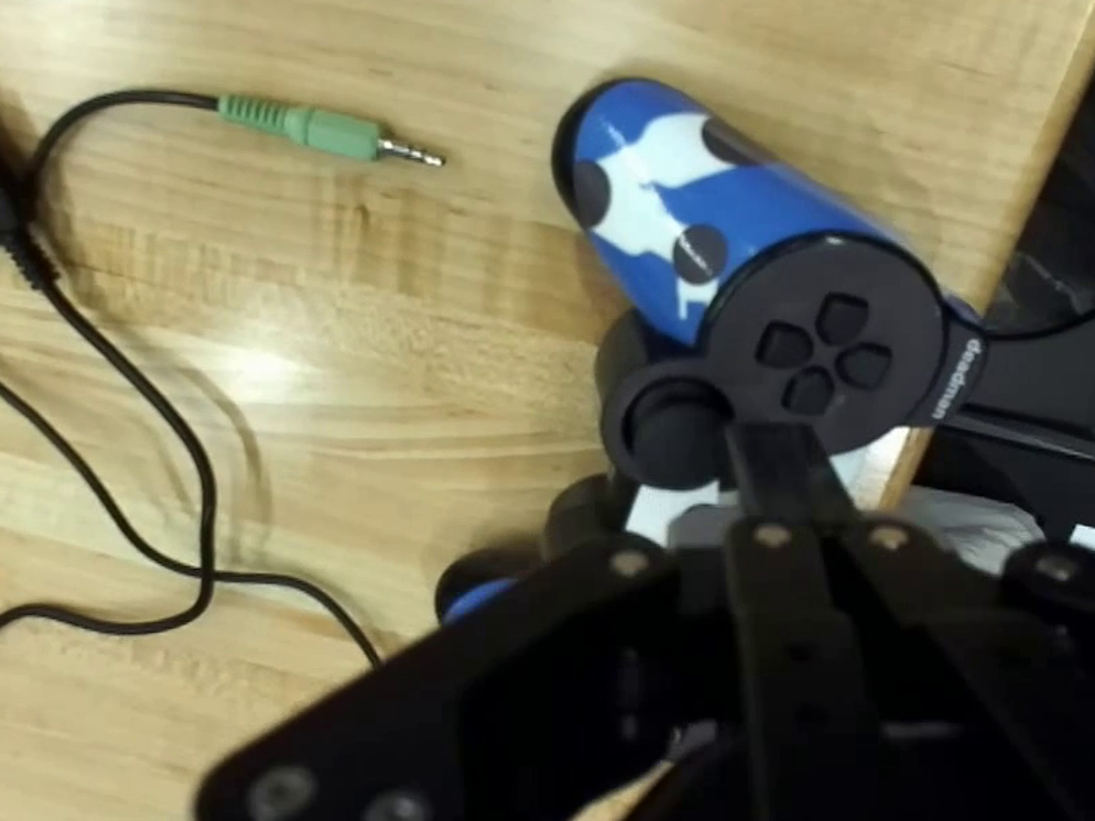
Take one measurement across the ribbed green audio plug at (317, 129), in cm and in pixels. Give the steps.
Real span ≈ 5.0 cm
Endpoints: (214, 107), (440, 156)
Span in pixels = √((440 - 214)² + (156 - 107)²) = 231 px
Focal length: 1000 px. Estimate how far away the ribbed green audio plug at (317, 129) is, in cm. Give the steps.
Depth = focal length × real span / span in pixels = 1000 × 5.0 / 231 = 21.6 cm
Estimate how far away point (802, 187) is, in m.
0.187
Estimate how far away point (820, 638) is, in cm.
9.8
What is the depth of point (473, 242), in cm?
23.6
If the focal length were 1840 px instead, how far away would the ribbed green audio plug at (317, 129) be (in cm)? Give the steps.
Depth = focal length × real span / span in pixels = 1840 × 5.0 / 231 = 39.8 cm
